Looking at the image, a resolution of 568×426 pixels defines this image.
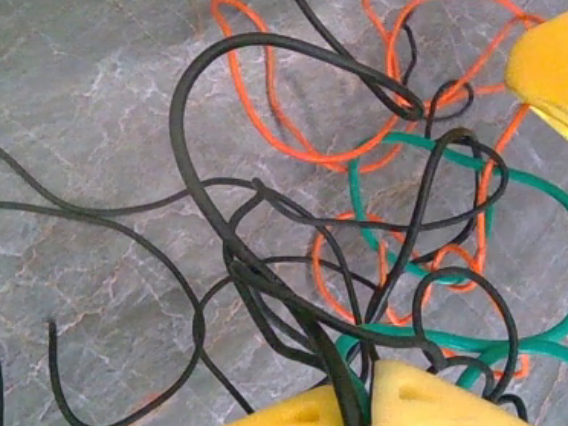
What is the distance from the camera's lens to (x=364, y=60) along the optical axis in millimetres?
206

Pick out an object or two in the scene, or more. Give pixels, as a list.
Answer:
- orange cable (274,104)

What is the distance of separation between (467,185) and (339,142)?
0.053m

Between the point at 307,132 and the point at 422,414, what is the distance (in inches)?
5.24

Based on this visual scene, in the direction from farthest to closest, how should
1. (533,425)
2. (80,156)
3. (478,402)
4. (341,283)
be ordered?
(533,425) > (341,283) > (80,156) > (478,402)

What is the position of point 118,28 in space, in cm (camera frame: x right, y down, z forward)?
(-4.8, -5.5, 18.0)

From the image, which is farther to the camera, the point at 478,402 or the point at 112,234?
the point at 112,234

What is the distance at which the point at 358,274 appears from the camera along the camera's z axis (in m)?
0.201

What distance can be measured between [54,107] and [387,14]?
11.5 cm

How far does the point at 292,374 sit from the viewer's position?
0.192 m

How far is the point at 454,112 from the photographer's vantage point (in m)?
0.217

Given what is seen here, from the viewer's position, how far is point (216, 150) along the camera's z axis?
0.188 meters

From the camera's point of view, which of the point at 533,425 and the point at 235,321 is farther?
the point at 533,425

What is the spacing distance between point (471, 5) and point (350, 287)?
0.391 ft

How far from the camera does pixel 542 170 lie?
229 millimetres

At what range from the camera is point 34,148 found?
0.172m

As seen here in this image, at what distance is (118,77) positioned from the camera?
0.179 metres

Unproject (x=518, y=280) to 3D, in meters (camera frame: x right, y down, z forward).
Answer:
(0.089, 0.026, 0.222)
